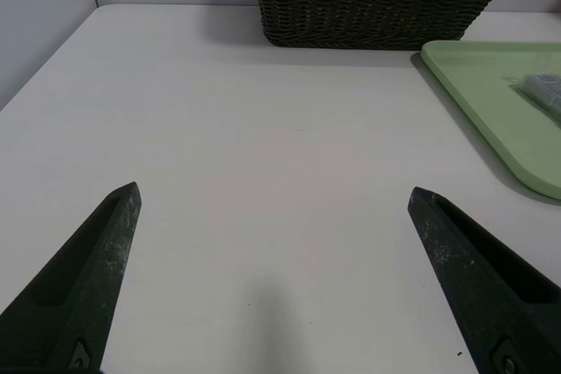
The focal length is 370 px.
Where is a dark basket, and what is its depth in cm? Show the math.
Location: (367, 24)
Endpoints: (262, 24), (469, 24)
Span in pixels = 469 - 262 = 207 px
True span ≈ 23.3 cm
Depth = focal length · true span / span in pixels = 370 · 23.3 / 207 = 41.6 cm
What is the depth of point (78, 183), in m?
0.26
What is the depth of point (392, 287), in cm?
20.5
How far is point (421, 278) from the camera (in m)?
0.21
